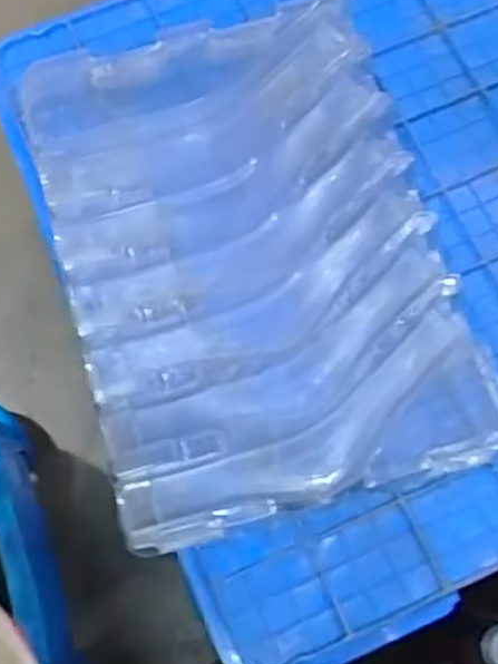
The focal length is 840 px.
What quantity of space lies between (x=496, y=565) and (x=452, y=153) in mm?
330

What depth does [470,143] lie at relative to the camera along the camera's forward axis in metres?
0.721

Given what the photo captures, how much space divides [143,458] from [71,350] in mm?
417

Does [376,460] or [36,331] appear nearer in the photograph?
[376,460]

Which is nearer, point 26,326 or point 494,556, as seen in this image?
point 494,556

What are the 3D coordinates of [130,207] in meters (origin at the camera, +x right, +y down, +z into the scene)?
(-0.092, -0.097, 0.647)

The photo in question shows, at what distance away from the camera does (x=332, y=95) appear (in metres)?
0.690

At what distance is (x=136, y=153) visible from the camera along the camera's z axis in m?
0.654

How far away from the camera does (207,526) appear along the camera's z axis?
1.953ft

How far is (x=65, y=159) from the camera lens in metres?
0.640

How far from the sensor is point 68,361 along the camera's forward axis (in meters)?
0.978

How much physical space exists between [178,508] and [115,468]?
0.056 metres

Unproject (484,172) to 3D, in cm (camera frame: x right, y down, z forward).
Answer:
(19.4, -13.3, 71.1)

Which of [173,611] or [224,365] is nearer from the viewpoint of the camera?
[224,365]

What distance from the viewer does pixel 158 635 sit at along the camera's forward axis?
879mm

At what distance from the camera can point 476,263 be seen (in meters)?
0.692

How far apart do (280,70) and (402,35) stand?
0.130m

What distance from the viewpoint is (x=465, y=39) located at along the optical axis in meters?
0.755

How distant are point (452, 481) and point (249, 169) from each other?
28.4cm

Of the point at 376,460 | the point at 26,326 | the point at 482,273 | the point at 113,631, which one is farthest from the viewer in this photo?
the point at 26,326

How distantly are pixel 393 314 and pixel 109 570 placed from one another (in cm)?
44.7

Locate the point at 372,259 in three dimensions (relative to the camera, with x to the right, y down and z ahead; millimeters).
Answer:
(93, -56, 648)

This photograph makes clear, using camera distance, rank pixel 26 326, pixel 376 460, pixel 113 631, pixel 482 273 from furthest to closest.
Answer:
pixel 26 326 → pixel 113 631 → pixel 482 273 → pixel 376 460
